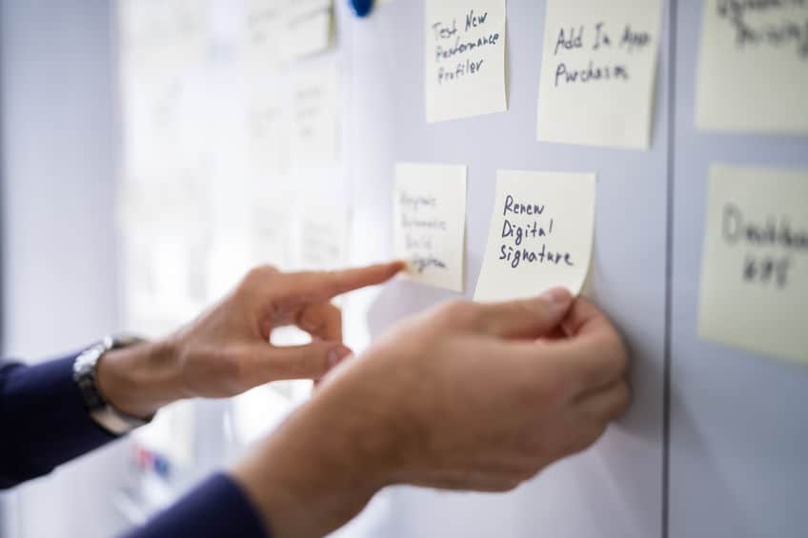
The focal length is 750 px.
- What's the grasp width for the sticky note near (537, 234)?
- About 7.5cm.
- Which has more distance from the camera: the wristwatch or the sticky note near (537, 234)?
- The wristwatch.
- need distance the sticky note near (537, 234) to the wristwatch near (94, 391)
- About 34.6cm.
